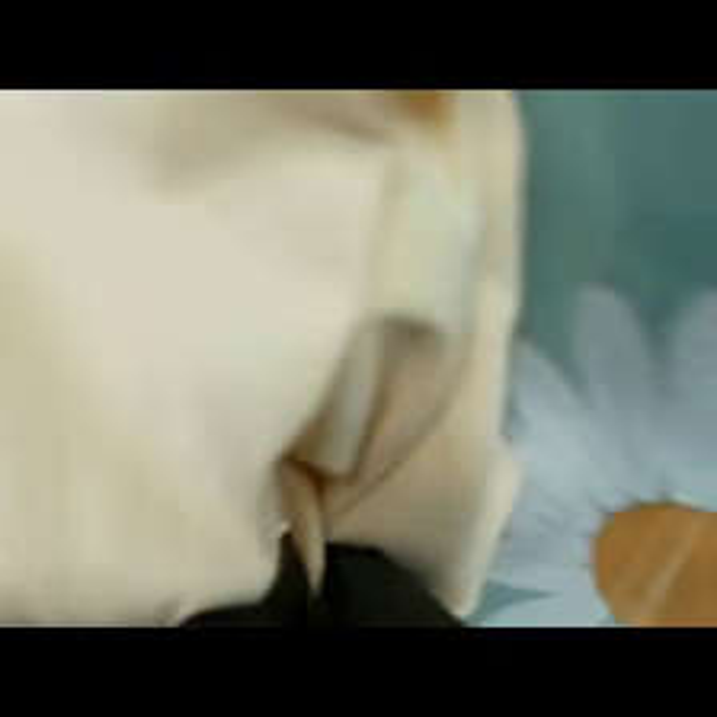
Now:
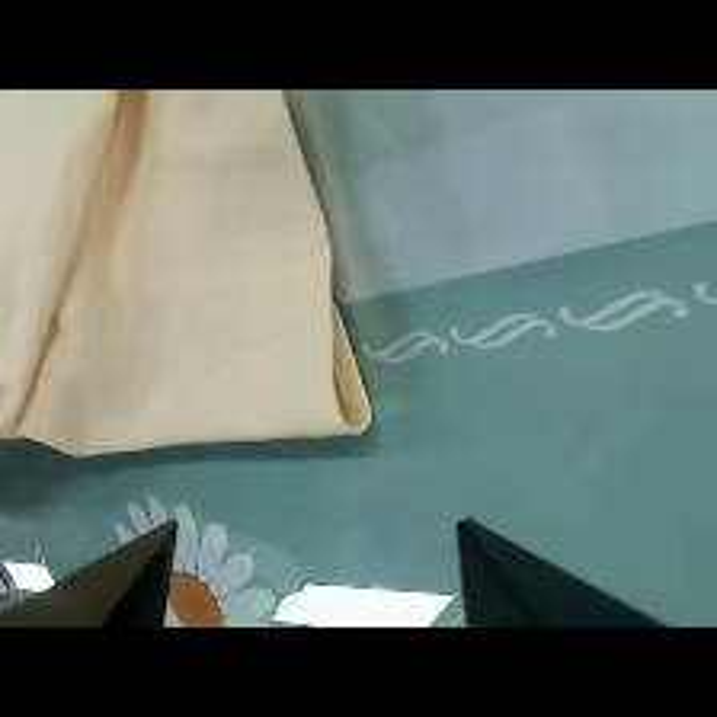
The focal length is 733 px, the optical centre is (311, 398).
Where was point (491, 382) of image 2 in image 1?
out of view
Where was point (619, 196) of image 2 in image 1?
out of view
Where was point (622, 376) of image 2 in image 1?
out of view
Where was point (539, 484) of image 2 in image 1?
out of view
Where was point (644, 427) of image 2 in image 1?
out of view
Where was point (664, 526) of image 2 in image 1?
out of view
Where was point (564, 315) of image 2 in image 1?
out of view
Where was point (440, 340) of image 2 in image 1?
out of view
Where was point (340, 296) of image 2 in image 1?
out of view
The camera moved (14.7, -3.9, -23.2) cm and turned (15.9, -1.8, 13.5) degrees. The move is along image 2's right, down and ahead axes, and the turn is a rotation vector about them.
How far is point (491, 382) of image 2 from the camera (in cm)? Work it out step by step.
In image 1: out of view, so can't triangulate
Depth by eye ≈ 23.4 cm
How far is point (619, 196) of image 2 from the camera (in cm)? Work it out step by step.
In image 1: out of view, so can't triangulate
Depth by eye ≈ 19.4 cm
